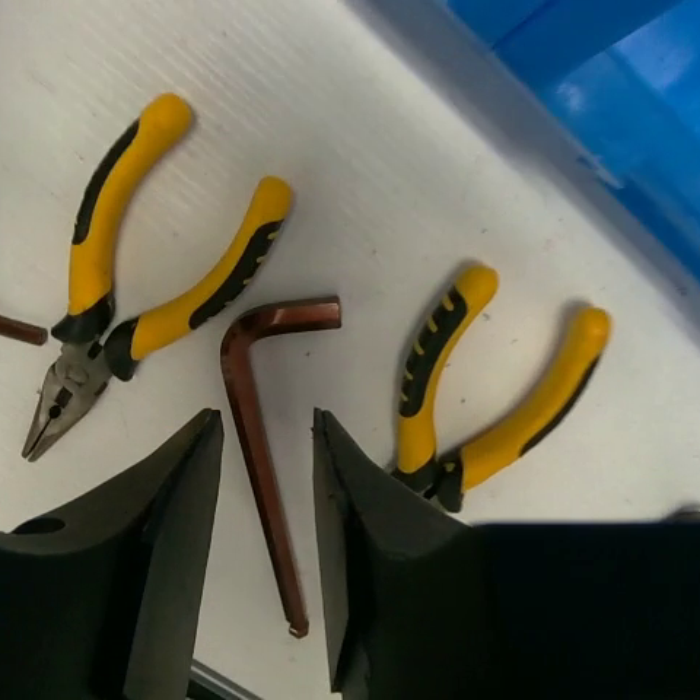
[request] If the image is cropped to the columns between its left edge and the copper-brown hex key at pixel [308, 314]'s center, is the pliers at pixel [83, 368]'s center inside the crop?
1. no
2. yes
[reply] 2
[request] One statement says the pliers at pixel [83, 368] is right of the image centre; another says it is left. Which should be rejected, the second or the first?
1. the second
2. the first
[reply] 2
